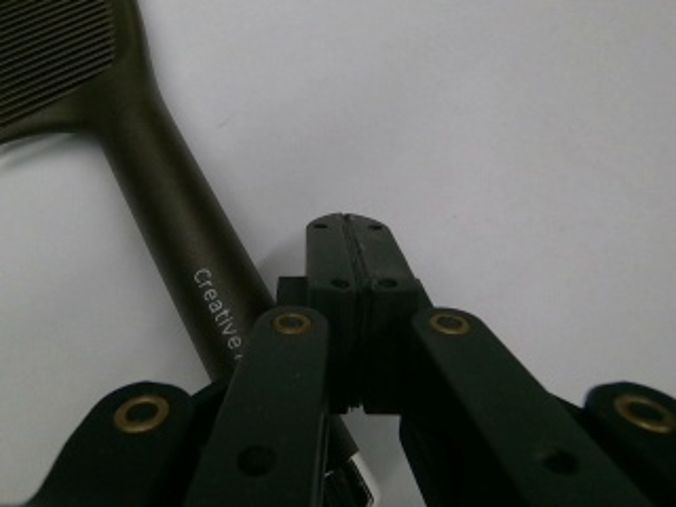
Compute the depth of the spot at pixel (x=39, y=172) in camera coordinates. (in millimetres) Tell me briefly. 112 millimetres, roughly.
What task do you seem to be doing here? Possibly reaching for a handled object
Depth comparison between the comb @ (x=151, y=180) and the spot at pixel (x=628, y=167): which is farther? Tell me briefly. The spot at pixel (x=628, y=167) sits farther back.
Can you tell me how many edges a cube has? Twelve edges
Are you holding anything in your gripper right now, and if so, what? No, my jaws look closed with nothing visible between them.
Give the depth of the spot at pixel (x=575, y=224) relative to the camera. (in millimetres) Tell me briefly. I'd estimate 127 millimetres.
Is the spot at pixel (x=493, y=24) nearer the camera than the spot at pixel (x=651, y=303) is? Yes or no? no
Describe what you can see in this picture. A dark handled object with a ribbed head and pale lettering lies on a plain whitish surface, with black gripper jaws in front of it.
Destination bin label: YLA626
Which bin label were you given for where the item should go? The item should go to the bin labelled YLA626.
